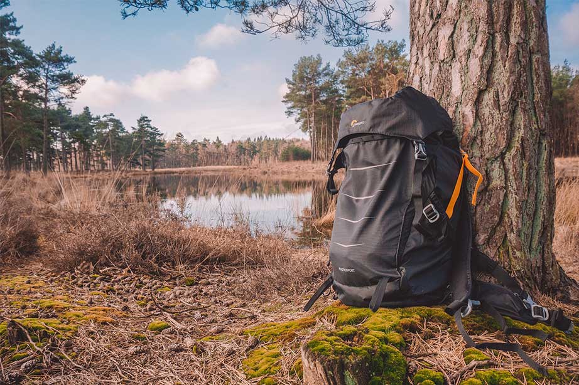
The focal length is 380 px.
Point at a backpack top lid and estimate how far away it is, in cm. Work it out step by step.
Location: (396, 116)
Opposite edges: (340, 120), (448, 114)
Span in pixels = √((448 − 340)² + (120 − 114)²) = 108 px
Actual span ≈ 27.5 cm
Depth = focal length × actual span ÷ span in pixels = 380 × 27.5 ÷ 108 = 96.8 cm
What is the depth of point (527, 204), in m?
1.05
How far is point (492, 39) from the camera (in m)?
1.04
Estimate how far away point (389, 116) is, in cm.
97.1
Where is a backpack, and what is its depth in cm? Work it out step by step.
Location: (414, 222)
Opposite edges: (349, 109), (542, 372)
Span in pixels = √((542 − 349)² + (372 − 109)²) = 326 px
Actual span ≈ 81.4 cm
Depth = focal length × actual span ÷ span in pixels = 380 × 81.4 ÷ 326 = 94.9 cm
